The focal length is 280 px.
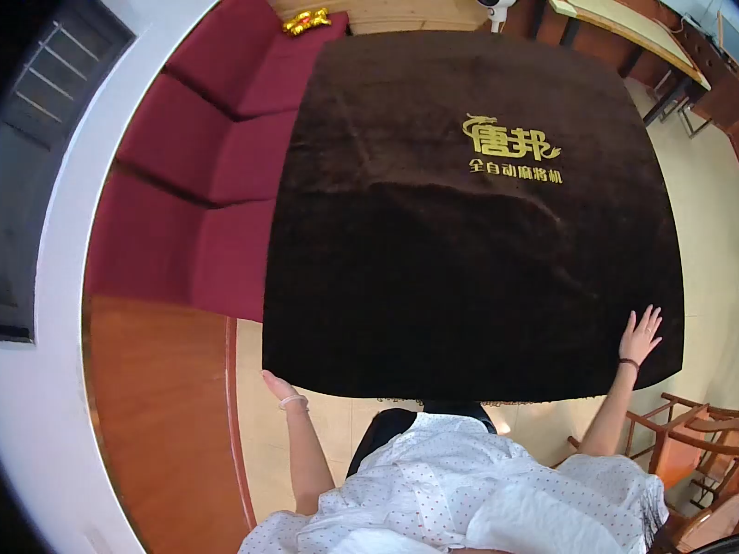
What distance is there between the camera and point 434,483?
206mm

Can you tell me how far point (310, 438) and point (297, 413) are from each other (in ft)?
0.18

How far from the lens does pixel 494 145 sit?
0.52 m

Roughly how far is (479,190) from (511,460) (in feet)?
1.53

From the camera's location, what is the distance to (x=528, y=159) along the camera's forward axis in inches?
19.80

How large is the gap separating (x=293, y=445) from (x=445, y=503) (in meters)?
0.32

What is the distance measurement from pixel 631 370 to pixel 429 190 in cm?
53.9

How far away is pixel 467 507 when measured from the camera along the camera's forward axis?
17.4 cm

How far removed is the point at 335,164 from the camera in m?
0.57

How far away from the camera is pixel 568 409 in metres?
1.05

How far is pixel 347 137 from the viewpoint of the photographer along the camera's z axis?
58.9cm

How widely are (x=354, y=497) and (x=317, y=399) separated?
1296 millimetres

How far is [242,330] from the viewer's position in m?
1.49

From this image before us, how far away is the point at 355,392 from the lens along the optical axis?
21.01 inches

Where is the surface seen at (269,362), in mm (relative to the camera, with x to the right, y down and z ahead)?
(-216, 178, 555)

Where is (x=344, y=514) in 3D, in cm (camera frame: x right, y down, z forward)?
(-3.0, 20.8, 18.5)

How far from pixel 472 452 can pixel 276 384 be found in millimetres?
408

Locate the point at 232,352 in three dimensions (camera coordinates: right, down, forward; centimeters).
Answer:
(-78.6, 41.9, 143.3)

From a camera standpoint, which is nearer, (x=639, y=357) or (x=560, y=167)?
(x=639, y=357)
